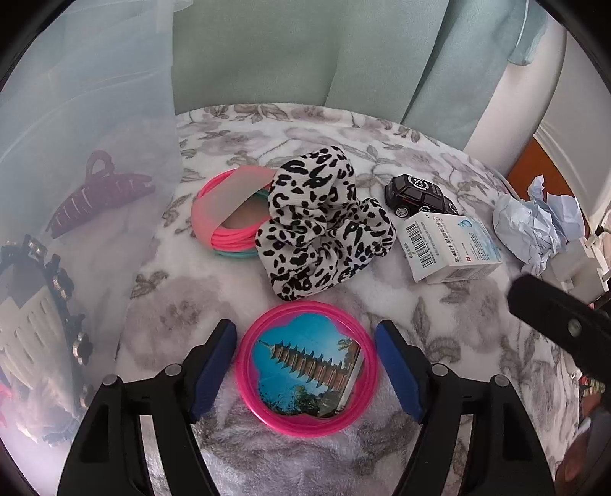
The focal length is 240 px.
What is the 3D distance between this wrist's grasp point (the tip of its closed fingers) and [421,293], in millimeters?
77

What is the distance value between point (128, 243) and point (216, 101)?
0.814 feet

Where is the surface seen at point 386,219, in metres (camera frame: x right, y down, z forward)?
(0.047, -0.024, 0.125)

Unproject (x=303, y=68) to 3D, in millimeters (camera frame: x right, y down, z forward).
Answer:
(0, -235, 211)

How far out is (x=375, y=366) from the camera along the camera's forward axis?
10.4cm

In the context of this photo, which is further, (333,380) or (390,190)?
(390,190)

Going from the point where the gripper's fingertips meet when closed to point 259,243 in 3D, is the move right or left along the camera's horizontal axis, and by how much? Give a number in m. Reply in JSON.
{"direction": "left", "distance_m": 0.021}

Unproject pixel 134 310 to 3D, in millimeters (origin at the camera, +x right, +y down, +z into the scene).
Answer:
(-100, 29, 110)

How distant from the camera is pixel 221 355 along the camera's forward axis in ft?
0.298

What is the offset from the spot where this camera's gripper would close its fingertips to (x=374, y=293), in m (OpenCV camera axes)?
(0.042, -0.016, 0.002)

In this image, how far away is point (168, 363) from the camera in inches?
3.86

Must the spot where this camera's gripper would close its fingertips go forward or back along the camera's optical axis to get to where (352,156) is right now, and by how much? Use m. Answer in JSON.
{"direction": "forward", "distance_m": 0.083}

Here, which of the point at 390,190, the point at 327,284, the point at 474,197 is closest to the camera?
the point at 327,284

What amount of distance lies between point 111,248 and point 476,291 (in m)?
0.239

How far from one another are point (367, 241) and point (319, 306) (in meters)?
0.041

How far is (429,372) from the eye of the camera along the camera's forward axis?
7.0 centimetres

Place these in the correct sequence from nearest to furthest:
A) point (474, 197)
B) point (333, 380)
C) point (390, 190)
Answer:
point (333, 380)
point (390, 190)
point (474, 197)

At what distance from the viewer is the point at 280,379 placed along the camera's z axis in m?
0.098

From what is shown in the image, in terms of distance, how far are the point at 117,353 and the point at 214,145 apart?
20.8cm

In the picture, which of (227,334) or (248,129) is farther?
(248,129)

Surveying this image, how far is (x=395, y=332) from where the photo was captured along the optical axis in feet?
0.323

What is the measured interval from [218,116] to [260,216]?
0.229 m

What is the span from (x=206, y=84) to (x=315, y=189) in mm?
262

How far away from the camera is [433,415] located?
0.166ft

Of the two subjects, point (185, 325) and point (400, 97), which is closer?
point (185, 325)

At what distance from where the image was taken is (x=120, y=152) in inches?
3.35

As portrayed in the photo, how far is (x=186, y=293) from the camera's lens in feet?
0.397
